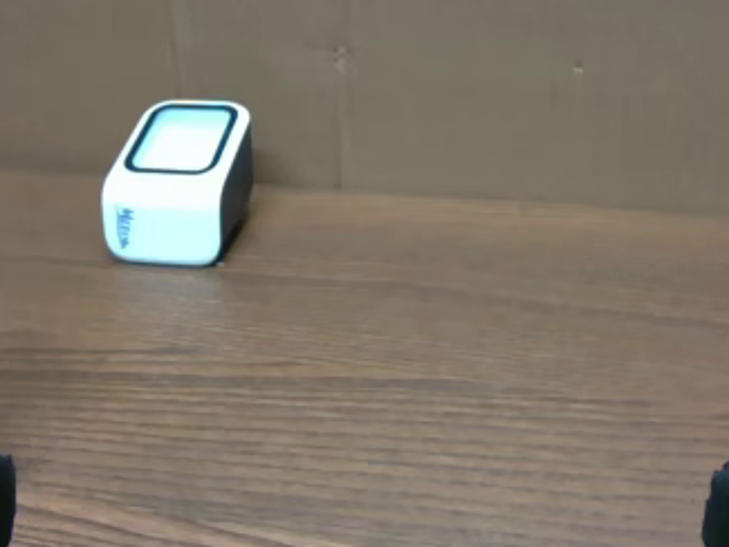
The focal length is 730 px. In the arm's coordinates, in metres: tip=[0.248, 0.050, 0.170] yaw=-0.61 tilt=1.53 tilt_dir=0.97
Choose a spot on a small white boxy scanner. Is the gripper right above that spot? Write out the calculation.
Small white boxy scanner: pixel (180, 175)
Spot straight below the gripper: below the picture
Gap right in the picture: about -0.135 m
Gap up in the picture: about 0.410 m
Picture right, in the arm's axes = (cos(yaw), sin(yaw)) = (cos(-0.61), sin(-0.61)) = (0.820, -0.573)
Picture up, in the arm's axes = (-sin(yaw), cos(yaw)) = (0.573, 0.820)
Move = gap right * picture right + gap up * picture up = -0.135 * (0.820, -0.573) + 0.410 * (0.573, 0.820) = (0.124, 0.414) m
Target = tip + move = (0.248, 0.050) + (0.124, 0.414) = (0.372, 0.464) m
Length of the move = sqrt(0.124^2 + 0.414^2) = 0.432 m
Lined up (within 0.02 m)? 0.432 >= 0.02, so no
